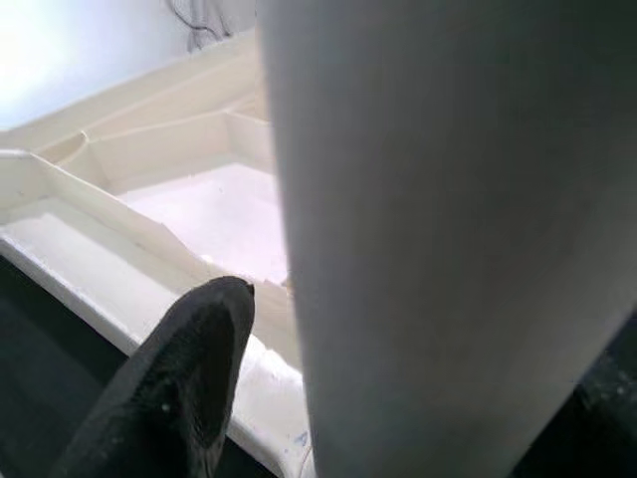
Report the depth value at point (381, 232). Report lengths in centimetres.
5.1 cm.
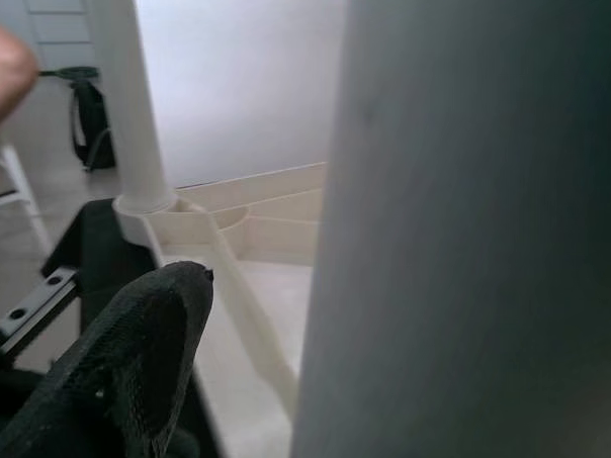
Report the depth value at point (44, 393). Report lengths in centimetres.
6.4 cm.
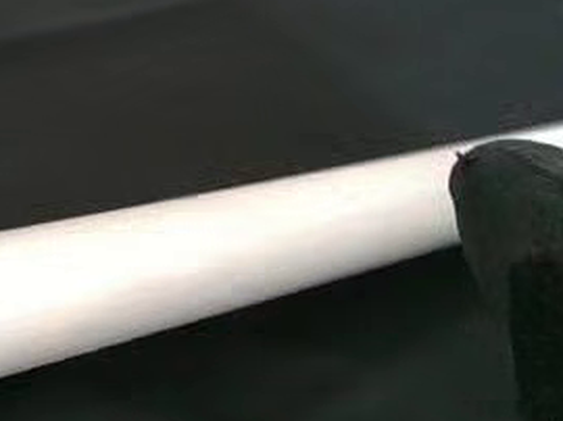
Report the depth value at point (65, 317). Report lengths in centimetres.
22.5 cm.
